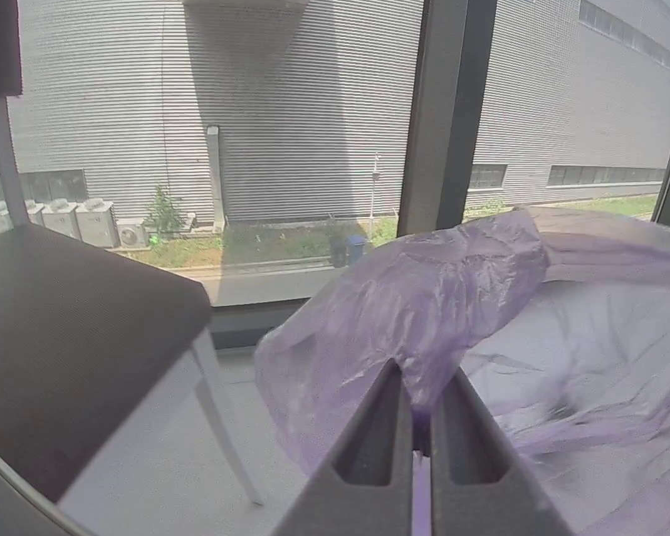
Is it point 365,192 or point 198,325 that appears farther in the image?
point 365,192

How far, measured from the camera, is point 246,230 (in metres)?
0.732

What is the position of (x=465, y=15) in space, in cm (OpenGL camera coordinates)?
(20.9, 42.8, -41.2)

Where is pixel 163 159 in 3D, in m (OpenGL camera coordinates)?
(-0.350, 0.197, -0.608)

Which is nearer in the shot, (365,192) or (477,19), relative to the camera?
(477,19)

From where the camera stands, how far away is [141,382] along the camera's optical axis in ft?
0.734

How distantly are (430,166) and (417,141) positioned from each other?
3.11 inches

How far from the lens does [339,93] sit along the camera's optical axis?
59.7 cm

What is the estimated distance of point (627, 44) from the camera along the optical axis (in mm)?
596

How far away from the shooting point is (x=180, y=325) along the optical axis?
26.7 cm

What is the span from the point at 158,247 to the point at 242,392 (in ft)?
1.171

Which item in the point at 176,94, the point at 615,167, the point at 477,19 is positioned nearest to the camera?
the point at 477,19

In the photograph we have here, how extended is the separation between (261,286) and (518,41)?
34.67 inches

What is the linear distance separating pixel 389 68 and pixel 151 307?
60.0 centimetres

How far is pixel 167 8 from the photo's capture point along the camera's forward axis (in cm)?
45.8

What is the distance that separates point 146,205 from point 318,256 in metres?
0.400

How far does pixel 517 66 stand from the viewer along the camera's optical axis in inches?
23.87

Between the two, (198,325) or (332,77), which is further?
(332,77)

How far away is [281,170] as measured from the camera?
0.667 m

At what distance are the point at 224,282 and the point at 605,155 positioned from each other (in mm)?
1261

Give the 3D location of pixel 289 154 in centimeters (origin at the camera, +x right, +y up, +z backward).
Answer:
(-10.1, 22.9, -65.3)

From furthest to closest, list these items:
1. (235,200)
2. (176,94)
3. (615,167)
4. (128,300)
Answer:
1. (615,167)
2. (235,200)
3. (176,94)
4. (128,300)

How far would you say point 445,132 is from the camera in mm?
535
